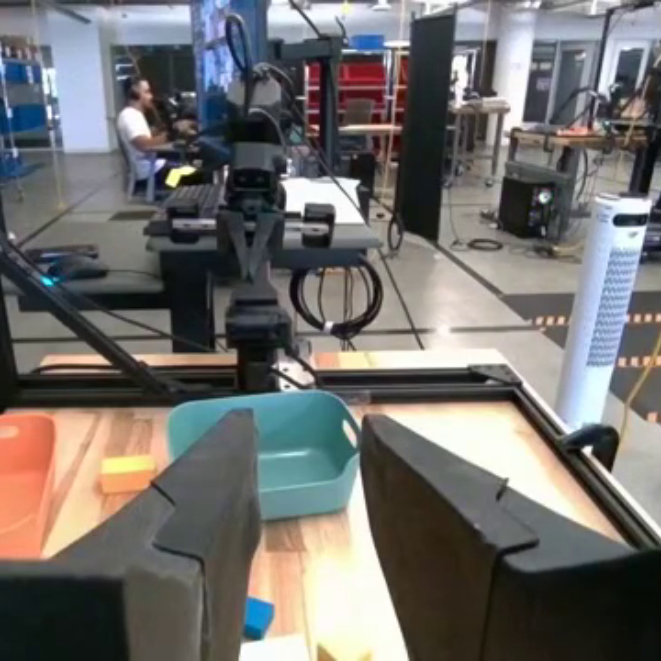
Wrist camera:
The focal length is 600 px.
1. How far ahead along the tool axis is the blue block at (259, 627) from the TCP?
27.5 centimeters
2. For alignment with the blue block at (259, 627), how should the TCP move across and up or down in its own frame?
left by 0.8 centimeters; down by 34.1 centimeters
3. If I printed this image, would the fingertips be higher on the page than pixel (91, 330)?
no
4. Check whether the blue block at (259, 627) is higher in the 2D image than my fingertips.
no
